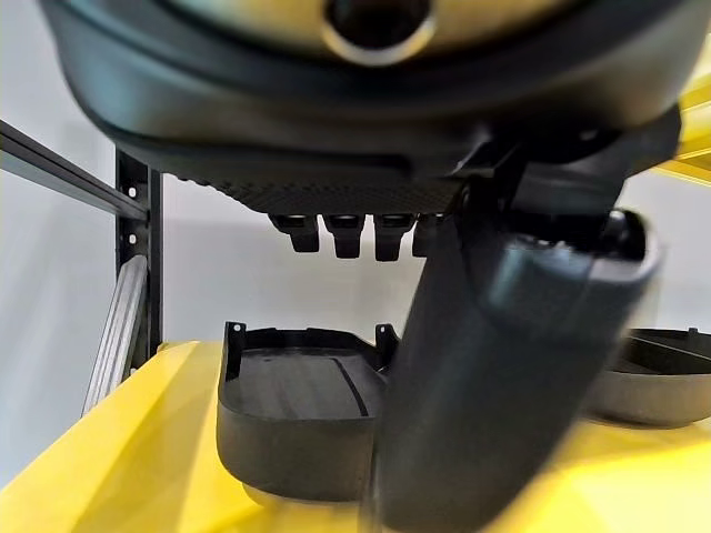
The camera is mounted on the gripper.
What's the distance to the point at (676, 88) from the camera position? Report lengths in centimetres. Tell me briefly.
I'd estimate 5.0 centimetres.

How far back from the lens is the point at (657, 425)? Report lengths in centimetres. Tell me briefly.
Somewhere near 22.5 centimetres.

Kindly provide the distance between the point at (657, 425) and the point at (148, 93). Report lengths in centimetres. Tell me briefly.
About 31.2 centimetres, straight-line.

